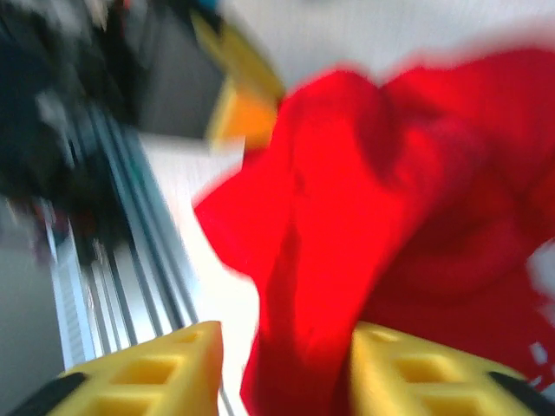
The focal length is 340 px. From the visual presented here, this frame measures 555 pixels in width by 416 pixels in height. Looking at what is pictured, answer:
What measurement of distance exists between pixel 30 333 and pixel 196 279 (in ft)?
0.738

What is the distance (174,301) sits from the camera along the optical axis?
35.4 cm

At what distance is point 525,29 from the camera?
0.326 metres

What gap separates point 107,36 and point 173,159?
286mm

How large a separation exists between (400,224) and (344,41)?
1.283 feet

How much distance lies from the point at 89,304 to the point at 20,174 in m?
0.155

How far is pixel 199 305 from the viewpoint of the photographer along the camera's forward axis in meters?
0.338

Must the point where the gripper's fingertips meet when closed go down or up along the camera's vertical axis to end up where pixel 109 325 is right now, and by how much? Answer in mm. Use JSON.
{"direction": "down", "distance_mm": 86}

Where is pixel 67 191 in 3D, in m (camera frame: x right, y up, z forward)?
(-0.244, 0.023, 0.388)

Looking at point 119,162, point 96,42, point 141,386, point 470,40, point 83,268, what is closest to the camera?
point 141,386

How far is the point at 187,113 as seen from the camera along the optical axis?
16.0 centimetres

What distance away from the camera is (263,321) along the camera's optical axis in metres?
0.083

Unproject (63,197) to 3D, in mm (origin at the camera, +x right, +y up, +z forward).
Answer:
(-246, 16, 384)

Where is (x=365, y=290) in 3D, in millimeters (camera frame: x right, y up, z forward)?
(20, -19, 80)

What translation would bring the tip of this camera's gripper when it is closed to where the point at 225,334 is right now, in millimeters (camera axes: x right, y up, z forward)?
(-49, -77, 214)

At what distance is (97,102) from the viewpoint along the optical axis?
0.519 feet

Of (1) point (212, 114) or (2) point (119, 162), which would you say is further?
(2) point (119, 162)

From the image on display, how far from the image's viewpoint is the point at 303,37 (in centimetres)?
44.1

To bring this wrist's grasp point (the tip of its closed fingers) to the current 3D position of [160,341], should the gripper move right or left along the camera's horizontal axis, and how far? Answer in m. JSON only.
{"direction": "left", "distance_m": 0.028}

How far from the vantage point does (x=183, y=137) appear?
166 millimetres

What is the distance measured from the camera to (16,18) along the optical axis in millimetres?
169

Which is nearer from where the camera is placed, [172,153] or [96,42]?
[96,42]

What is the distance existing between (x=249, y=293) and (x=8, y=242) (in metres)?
0.405

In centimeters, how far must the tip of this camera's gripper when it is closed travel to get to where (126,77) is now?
14.1

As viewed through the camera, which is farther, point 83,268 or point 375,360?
point 83,268

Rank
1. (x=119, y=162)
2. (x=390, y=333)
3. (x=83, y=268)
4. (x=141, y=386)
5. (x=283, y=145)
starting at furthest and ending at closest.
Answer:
(x=119, y=162)
(x=83, y=268)
(x=283, y=145)
(x=390, y=333)
(x=141, y=386)

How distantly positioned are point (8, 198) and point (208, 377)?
358 millimetres
